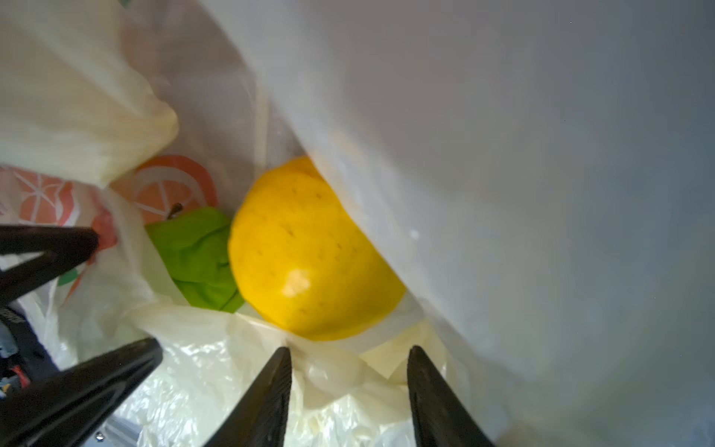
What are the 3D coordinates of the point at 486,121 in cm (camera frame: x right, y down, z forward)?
(7.0, -4.6, 12.9)

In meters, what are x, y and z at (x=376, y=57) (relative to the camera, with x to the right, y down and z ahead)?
(0.015, -0.080, 0.135)

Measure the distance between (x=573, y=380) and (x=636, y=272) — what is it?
0.207 ft

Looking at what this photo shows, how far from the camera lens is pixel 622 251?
12.6cm

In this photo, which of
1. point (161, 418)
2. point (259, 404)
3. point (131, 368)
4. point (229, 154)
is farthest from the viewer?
point (229, 154)

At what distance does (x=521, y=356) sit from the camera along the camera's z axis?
0.140 meters

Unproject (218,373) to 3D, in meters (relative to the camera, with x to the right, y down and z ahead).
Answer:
(-0.055, 0.061, 0.105)

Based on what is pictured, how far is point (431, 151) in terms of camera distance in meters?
0.136

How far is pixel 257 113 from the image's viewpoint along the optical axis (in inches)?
5.97

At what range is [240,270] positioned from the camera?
108 millimetres

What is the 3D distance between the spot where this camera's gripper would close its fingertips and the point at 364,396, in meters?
0.015

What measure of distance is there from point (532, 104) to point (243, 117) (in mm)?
159

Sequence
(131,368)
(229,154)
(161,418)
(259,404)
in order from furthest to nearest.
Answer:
(229,154), (161,418), (131,368), (259,404)

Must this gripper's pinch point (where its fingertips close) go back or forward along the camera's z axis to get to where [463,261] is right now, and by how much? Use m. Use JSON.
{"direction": "forward", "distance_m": 0.043}

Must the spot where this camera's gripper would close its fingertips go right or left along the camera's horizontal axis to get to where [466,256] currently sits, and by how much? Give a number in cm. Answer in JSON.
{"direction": "right", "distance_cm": 6.4}

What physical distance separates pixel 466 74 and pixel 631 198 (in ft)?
0.320

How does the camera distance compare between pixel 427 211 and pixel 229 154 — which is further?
pixel 229 154

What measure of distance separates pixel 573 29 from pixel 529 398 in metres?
0.180

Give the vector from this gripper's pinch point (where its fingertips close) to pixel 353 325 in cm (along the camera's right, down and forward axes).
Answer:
(0.1, -0.8, 1.1)

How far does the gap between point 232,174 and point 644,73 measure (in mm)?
218

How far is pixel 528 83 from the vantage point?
0.403ft

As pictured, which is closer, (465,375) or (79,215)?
(79,215)

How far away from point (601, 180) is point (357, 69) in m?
0.134

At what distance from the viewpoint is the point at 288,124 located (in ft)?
0.488

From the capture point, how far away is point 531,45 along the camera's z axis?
0.120 metres

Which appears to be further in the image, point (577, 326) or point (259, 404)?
point (577, 326)

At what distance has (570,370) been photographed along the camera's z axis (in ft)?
0.452
